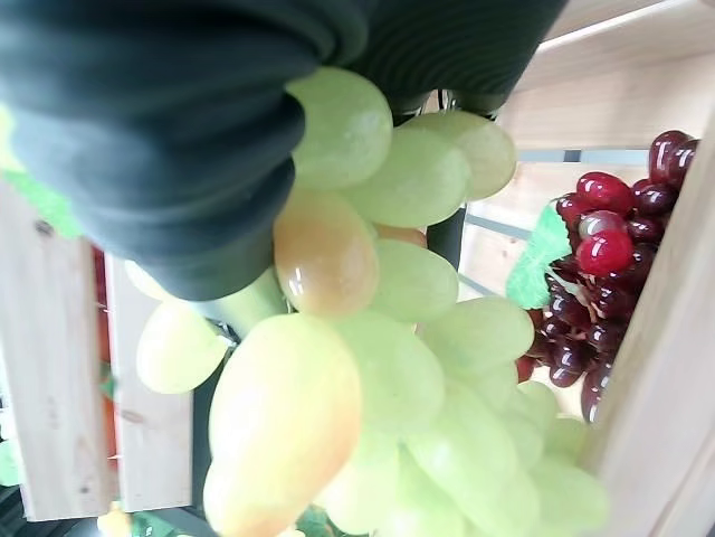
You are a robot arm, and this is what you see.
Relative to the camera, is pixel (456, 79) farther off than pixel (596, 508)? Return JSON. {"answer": false}
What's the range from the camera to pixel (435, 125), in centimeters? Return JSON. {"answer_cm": 8.4}
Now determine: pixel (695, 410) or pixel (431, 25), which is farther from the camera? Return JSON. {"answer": "pixel (695, 410)"}
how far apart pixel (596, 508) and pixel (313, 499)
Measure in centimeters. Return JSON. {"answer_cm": 8.1}
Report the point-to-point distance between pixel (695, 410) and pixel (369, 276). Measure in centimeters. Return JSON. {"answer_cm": 9.8}
